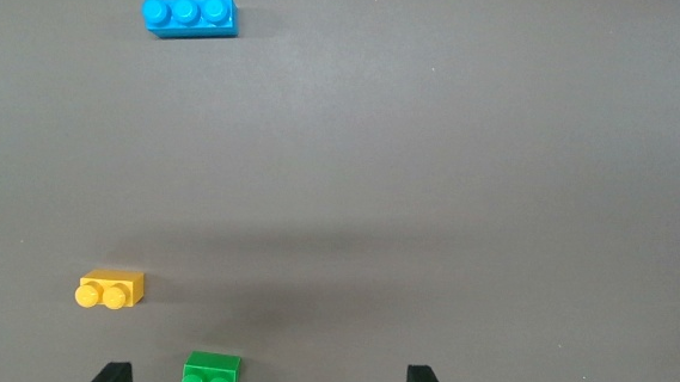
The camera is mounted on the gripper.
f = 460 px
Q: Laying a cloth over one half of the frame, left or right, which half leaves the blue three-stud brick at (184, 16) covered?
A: left
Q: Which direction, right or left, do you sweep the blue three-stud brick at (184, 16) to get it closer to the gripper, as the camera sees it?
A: right
